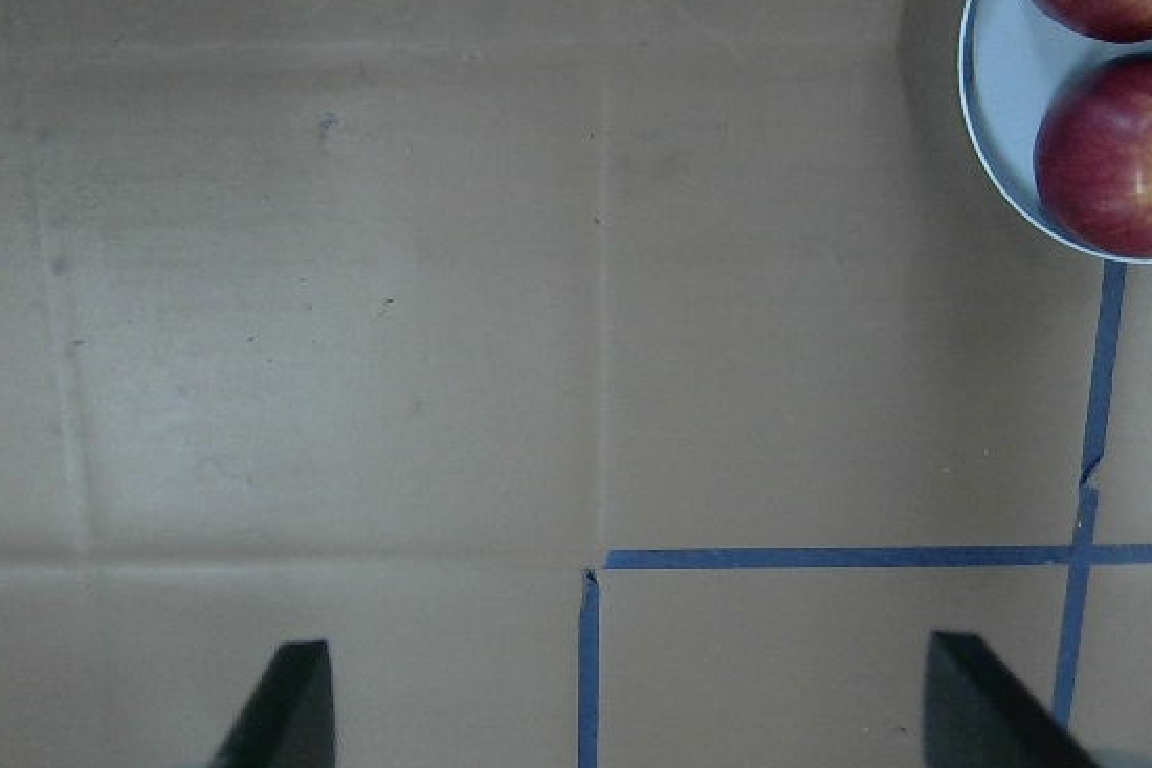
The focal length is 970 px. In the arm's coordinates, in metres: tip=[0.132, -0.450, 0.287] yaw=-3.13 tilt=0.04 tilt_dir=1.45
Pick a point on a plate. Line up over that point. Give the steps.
Plate: at (1014, 57)
Spot straight below the gripper: (581, 342)
Gap right in the image: about 0.185 m
Gap up in the image: about 0.121 m
Image right, in the arm's axes = (cos(yaw), sin(yaw)) = (cos(-3.13), sin(-3.13)) = (-1.000, -0.012)
Image up, in the arm's axes = (-sin(yaw), cos(yaw)) = (0.012, -1.000)
Move = gap right * image right + gap up * image up = 0.185 * (-1.000, -0.012) + 0.121 * (0.012, -1.000) = (-0.184, -0.123) m
Goal = tip + move = (0.132, -0.450) + (-0.184, -0.123) = (-0.052, -0.573) m
Distance to move = sqrt((-0.184)^2 + (-0.123)^2) = 0.221 m
Lined up before moving (within 0.02 m)? 0.221 >= 0.02, so no
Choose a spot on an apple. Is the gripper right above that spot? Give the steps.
Apple: at (1125, 143)
Spot straight below the gripper: (581, 342)
Gap right in the image: about 0.203 m
Gap up in the image: about 0.084 m
Image right, in the arm's axes = (cos(yaw), sin(yaw)) = (cos(-3.13), sin(-3.13)) = (-1.000, -0.012)
Image up, in the arm's axes = (-sin(yaw), cos(yaw)) = (0.012, -1.000)
Move = gap right * image right + gap up * image up = 0.203 * (-1.000, -0.012) + 0.084 * (0.012, -1.000) = (-0.202, -0.086) m
Goal = tip + move = (0.132, -0.450) + (-0.202, -0.086) = (-0.070, -0.536) m
Distance to move = sqrt((-0.202)^2 + (-0.086)^2) = 0.220 m
Lined up (within 0.02 m)? 0.220 >= 0.02, so no
